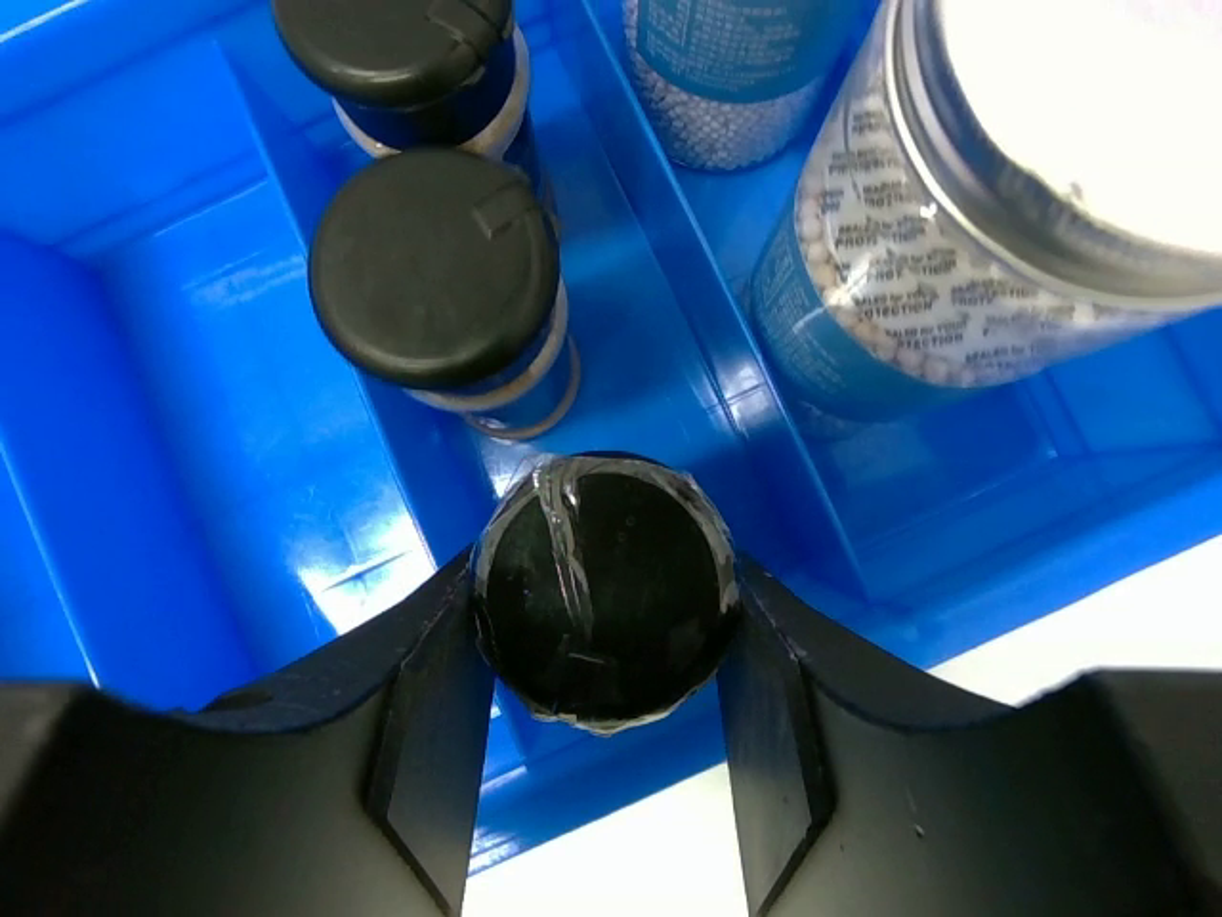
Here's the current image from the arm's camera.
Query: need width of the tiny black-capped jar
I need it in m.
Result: around 0.040 metres
